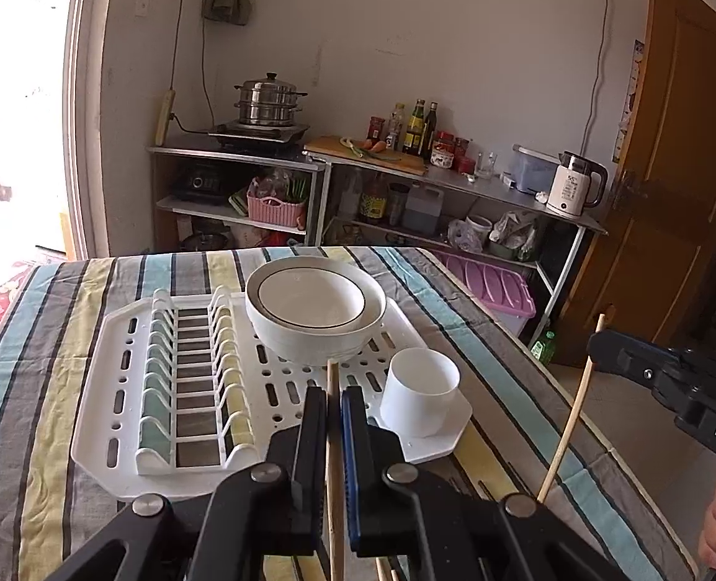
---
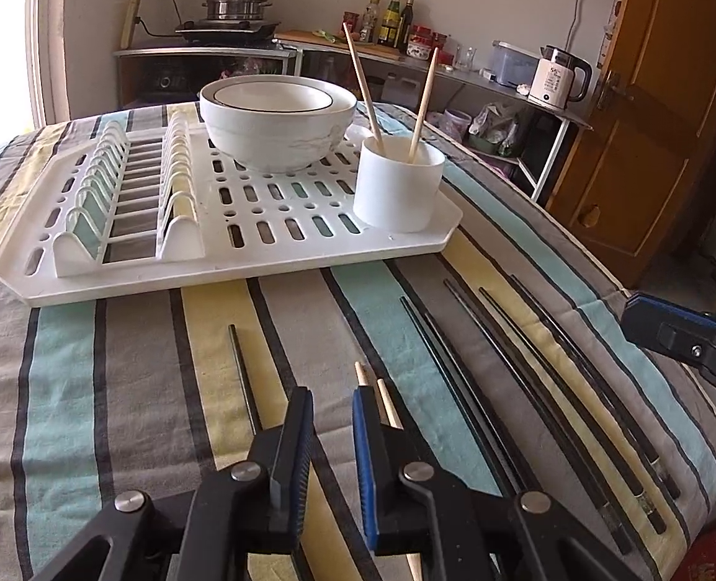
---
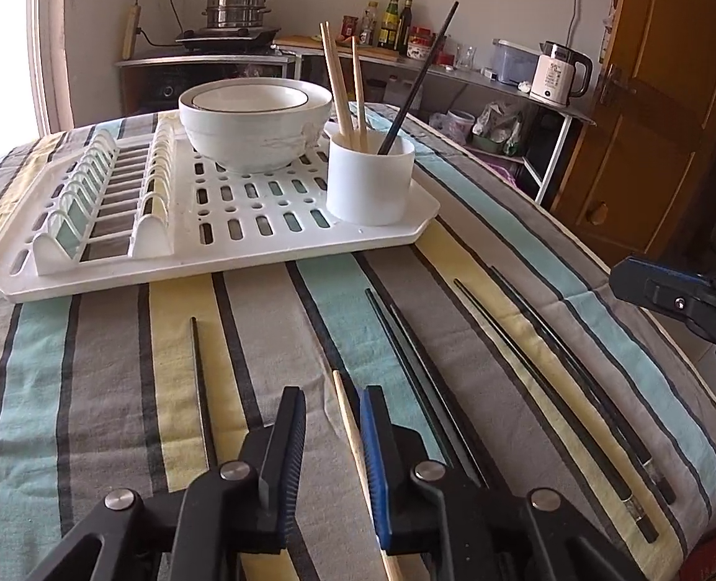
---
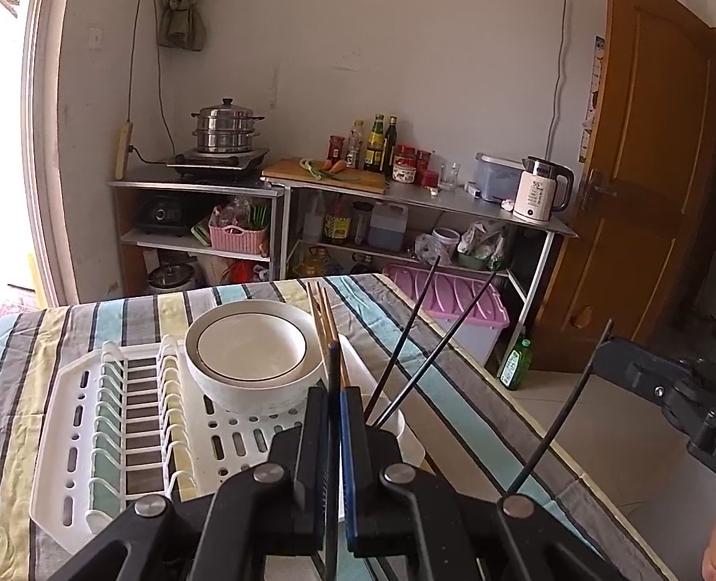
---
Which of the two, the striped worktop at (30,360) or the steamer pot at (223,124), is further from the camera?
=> steamer pot
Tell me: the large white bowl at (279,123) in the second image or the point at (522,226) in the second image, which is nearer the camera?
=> large white bowl at (279,123) in the second image
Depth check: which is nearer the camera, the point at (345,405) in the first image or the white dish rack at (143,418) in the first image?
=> point at (345,405) in the first image
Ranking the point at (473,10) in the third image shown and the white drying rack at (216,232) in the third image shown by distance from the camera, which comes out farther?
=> point at (473,10) in the third image shown
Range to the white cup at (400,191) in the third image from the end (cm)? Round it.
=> 28
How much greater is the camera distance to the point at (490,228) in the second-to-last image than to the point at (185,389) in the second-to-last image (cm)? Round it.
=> 18
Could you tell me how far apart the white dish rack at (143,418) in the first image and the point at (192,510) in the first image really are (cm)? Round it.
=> 26
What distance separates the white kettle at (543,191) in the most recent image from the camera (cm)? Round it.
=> 125
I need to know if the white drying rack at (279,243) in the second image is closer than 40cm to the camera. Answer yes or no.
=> Yes
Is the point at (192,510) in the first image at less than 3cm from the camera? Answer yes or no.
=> No
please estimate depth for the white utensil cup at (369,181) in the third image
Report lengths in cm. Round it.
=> 28
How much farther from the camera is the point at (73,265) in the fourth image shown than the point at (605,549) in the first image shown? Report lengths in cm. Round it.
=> 89
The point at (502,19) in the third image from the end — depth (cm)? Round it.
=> 130
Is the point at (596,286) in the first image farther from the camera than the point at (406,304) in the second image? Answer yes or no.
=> Yes
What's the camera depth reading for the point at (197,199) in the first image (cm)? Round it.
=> 152
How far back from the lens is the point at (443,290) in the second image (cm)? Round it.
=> 28
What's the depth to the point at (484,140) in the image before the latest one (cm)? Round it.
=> 154
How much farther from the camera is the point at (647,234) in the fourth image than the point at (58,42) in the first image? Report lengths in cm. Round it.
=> 57
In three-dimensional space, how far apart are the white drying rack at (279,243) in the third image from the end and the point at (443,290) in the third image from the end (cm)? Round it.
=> 13
